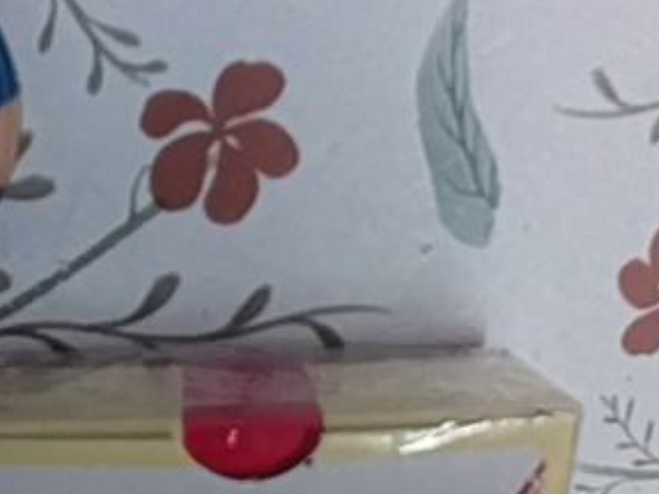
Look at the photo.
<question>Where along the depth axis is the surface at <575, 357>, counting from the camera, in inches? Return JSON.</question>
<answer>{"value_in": 3.9}</answer>
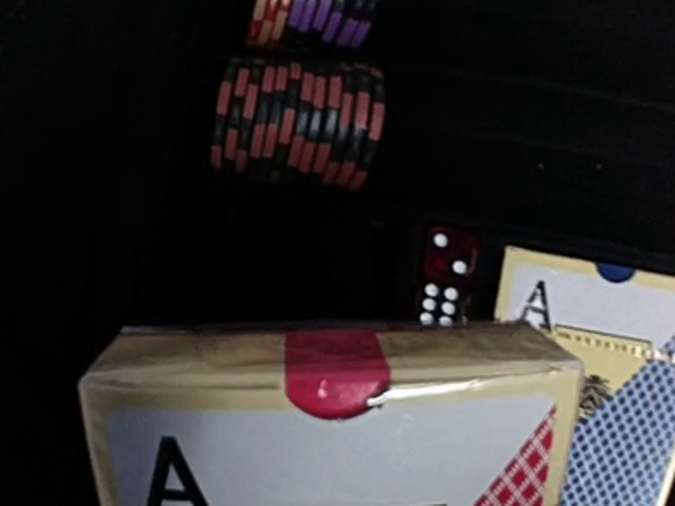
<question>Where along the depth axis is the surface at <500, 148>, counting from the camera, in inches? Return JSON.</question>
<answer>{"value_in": 6.6}</answer>
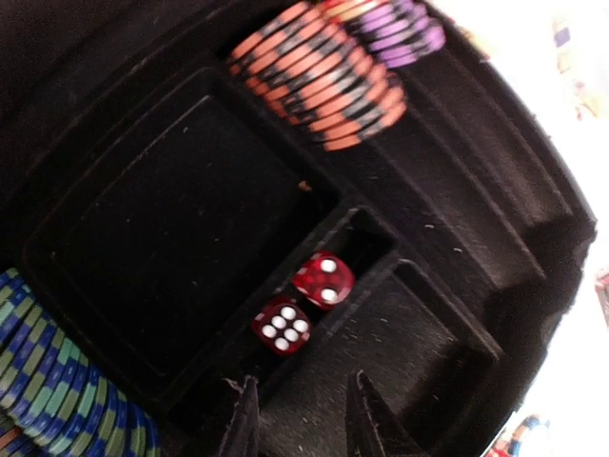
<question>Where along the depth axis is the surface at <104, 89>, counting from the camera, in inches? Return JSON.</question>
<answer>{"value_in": 3.2}</answer>
